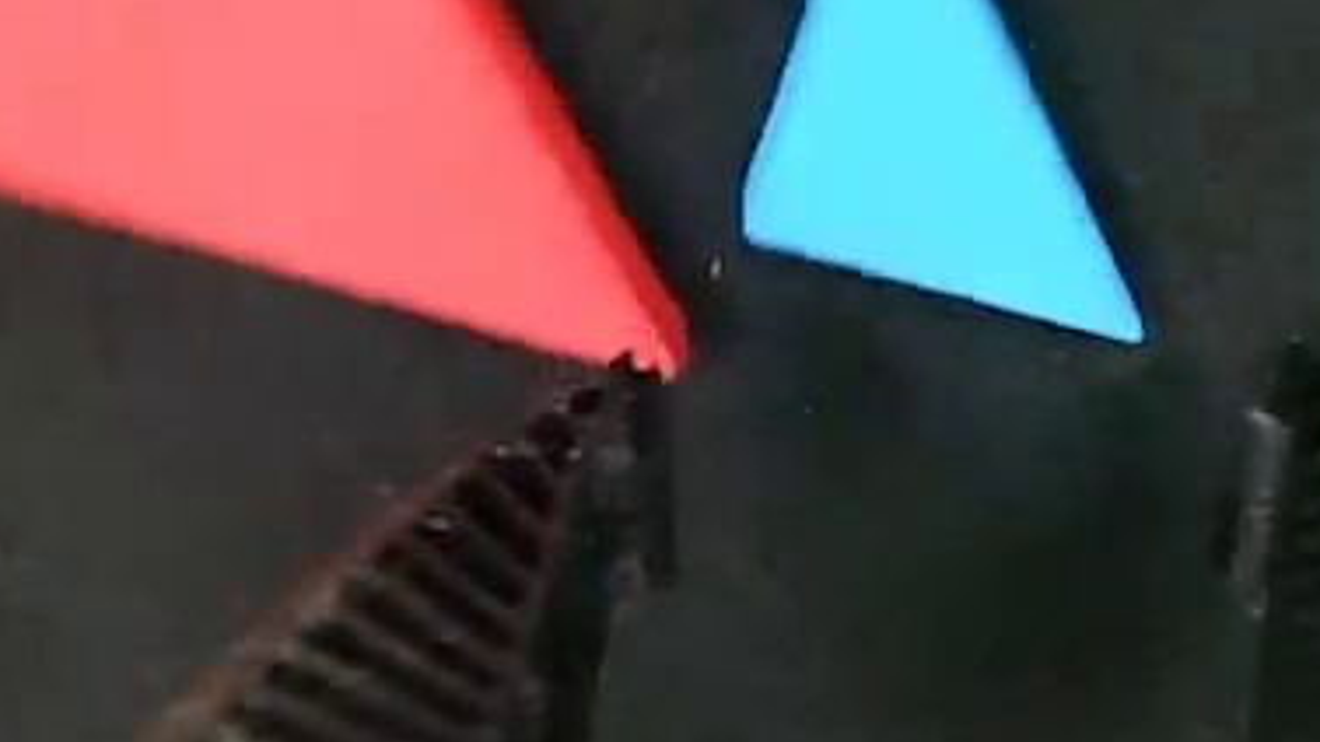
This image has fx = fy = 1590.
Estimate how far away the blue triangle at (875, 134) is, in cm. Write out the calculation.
Actual span ~ 2.5 cm
Edges: (742, 195), (1022, 67)
Span in pixels = sqrt((1022 - 742)**2 + (195 - 67)**2) = 308 px
Distance = focal length * actual span / span in pixels = 1590 * 2.5 / 308 = 12.9 cm
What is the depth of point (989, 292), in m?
0.137
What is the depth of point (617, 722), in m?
0.165
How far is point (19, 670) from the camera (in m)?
0.157
